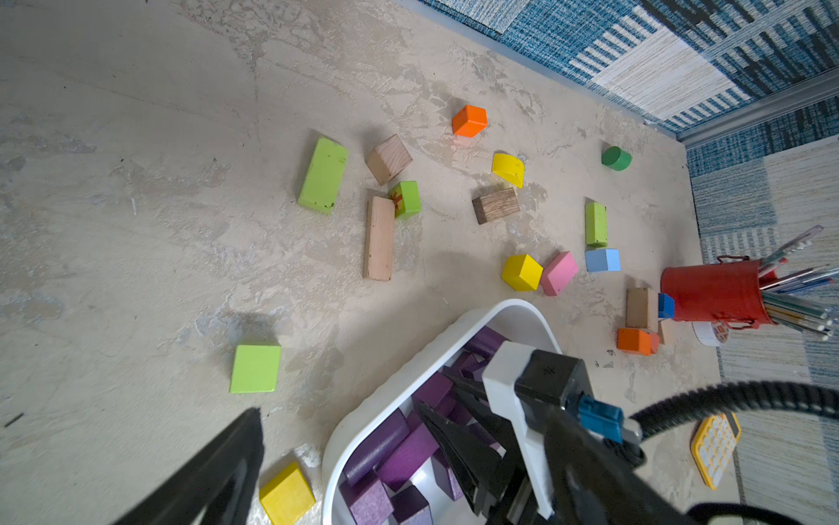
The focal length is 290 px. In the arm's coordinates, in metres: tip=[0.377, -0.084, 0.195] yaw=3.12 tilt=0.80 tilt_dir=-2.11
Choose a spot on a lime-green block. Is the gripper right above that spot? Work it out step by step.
Lime-green block: at (258, 359)
Spot straight below the gripper: (314, 358)
Gap right in the image ≈ -0.042 m
Gap up in the image ≈ 0.005 m
Image right, in the arm's axes = (cos(yaw), sin(yaw)) = (cos(3.12), sin(3.12)) = (-1.000, 0.022)
Image up, in the arm's axes = (-sin(yaw), cos(yaw)) = (-0.022, -1.000)
Move = gap right × image right + gap up × image up = -0.042 × (-1.000, 0.022) + 0.005 × (-0.022, -1.000) = (0.042, -0.006) m
New position = tip + move = (0.377, -0.084) + (0.042, -0.006) = (0.419, -0.090) m
Length of the move = √(0.042² + (-0.006)²) = 0.042 m
Lined up (within 0.02 m)? 0.042 ≥ 0.02, so no
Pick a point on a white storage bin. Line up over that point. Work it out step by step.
White storage bin: at (514, 318)
Spot straight below the gripper: (314, 358)
Gap right in the image ≈ 0.188 m
Gap up in the image ≈ 0.030 m
Image right, in the arm's axes = (cos(yaw), sin(yaw)) = (cos(3.12), sin(3.12)) = (-1.000, 0.022)
Image up, in the arm's axes = (-sin(yaw), cos(yaw)) = (-0.022, -1.000)
Move = gap right × image right + gap up × image up = 0.188 × (-1.000, 0.022) + 0.030 × (-0.022, -1.000) = (-0.189, -0.026) m
New position = tip + move = (0.377, -0.084) + (-0.189, -0.026) = (0.188, -0.110) m
Length of the move = √((-0.189)² + (-0.026)²) = 0.191 m
Lined up before the move (within 0.02 m)? 0.191 ≥ 0.02, so no
